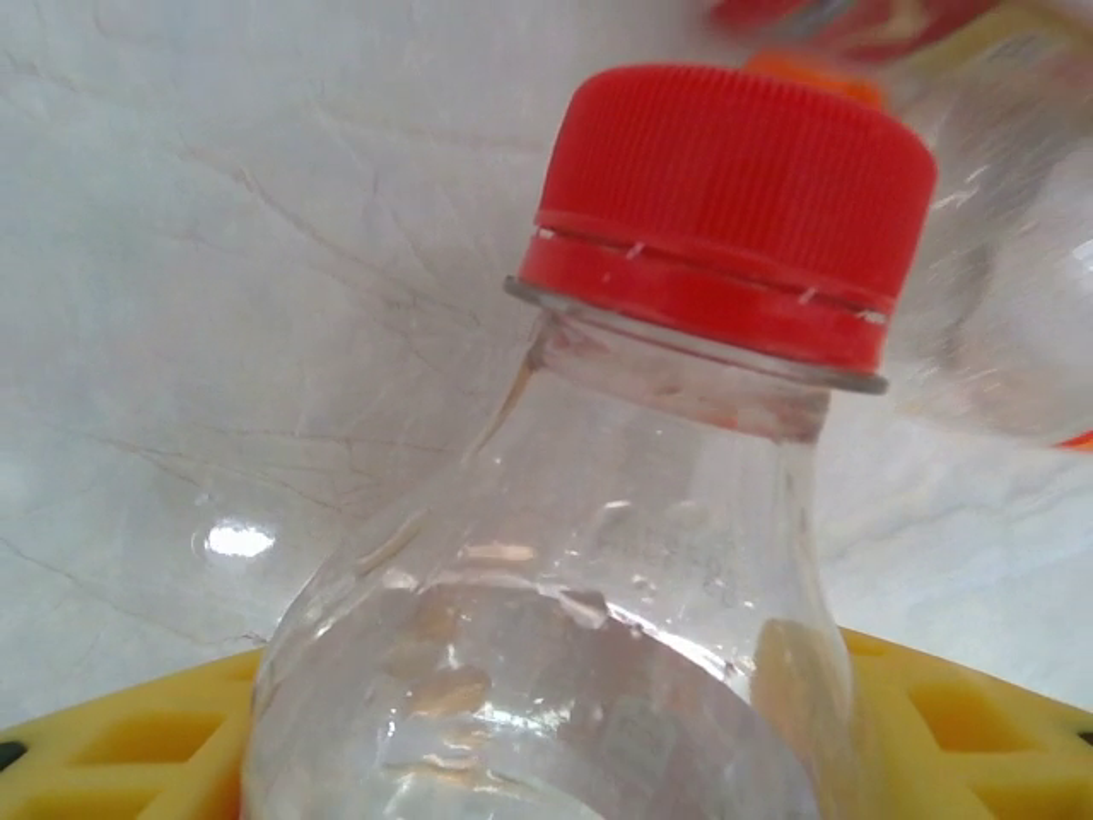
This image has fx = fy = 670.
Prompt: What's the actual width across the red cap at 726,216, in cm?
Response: 2.2 centimetres

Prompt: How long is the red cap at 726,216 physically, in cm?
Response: 3.7 centimetres

